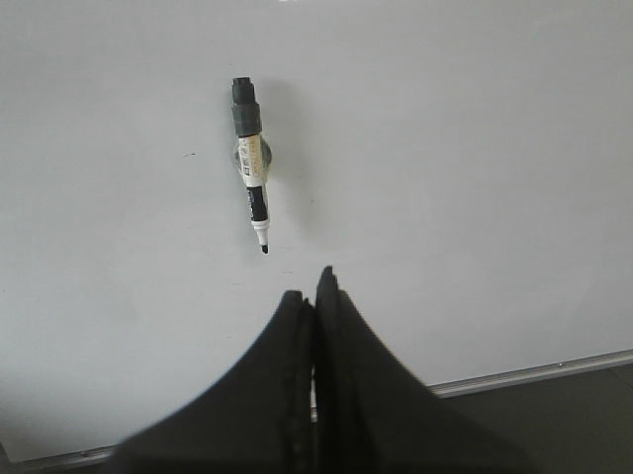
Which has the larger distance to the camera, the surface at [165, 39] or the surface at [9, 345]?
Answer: the surface at [9, 345]
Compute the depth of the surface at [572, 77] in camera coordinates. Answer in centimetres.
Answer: 39.6 cm
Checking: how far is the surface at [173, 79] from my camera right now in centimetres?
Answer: 35.4 cm
